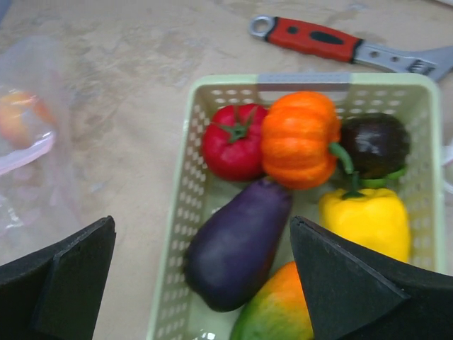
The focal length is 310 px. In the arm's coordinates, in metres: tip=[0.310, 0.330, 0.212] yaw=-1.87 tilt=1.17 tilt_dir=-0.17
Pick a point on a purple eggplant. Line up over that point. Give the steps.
Purple eggplant: pixel (230, 253)
Going straight down, the gripper lands at: (243, 252)
Offset right in the image ≈ -0.011 m
Offset up in the image ≈ 0.000 m
Image right, in the arm's axes = (cos(yaw), sin(yaw)) = (cos(-1.87), sin(-1.87)) = (-0.295, -0.956)
Image up, in the arm's axes = (-sin(yaw), cos(yaw)) = (0.956, -0.295)
Move = offset right × image right + offset up × image up = -0.011 × (-0.295, -0.956) + 0.000 × (0.956, -0.295) = (0.003, 0.011) m
Goal = tip + move = (0.310, 0.330) + (0.003, 0.011) = (0.313, 0.341) m
Distance to move = √(0.003² + 0.011²) = 0.011 m
Already lined up (within 0.02 m)? 0.011 < 0.02, so yes
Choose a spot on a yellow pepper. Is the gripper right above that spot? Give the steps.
Yellow pepper: pixel (364, 214)
Going straight down, the gripper lands at: (243, 252)
Offset right in the image ≈ 0.096 m
Offset up in the image ≈ 0.027 m
Image right, in the arm's axes = (cos(yaw), sin(yaw)) = (cos(-1.87), sin(-1.87)) = (-0.295, -0.956)
Image up, in the arm's axes = (-sin(yaw), cos(yaw)) = (0.956, -0.295)
Move = offset right × image right + offset up × image up = 0.096 × (-0.295, -0.956) + 0.027 × (0.956, -0.295) = (-0.003, -0.100) m
Goal = tip + move = (0.310, 0.330) + (-0.003, -0.100) = (0.307, 0.230) m
Distance to move = √((-0.003)² + (-0.100)²) = 0.100 m
Lined up (within 0.02 m)? 0.100 ≥ 0.02, so no
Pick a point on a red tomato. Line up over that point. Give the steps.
Red tomato: pixel (232, 155)
Going straight down, the gripper lands at: (243, 252)
Offset right in the image ≈ -0.007 m
Offset up in the image ≈ 0.087 m
Image right, in the arm's axes = (cos(yaw), sin(yaw)) = (cos(-1.87), sin(-1.87)) = (-0.295, -0.956)
Image up, in the arm's axes = (-sin(yaw), cos(yaw)) = (0.956, -0.295)
Move = offset right × image right + offset up × image up = -0.007 × (-0.295, -0.956) + 0.087 × (0.956, -0.295) = (0.085, -0.019) m
Goal = tip + move = (0.310, 0.330) + (0.085, -0.019) = (0.395, 0.311) m
Distance to move = √(0.085² + (-0.019)²) = 0.087 m
Already lined up (within 0.02 m)? 0.087 ≥ 0.02, so no
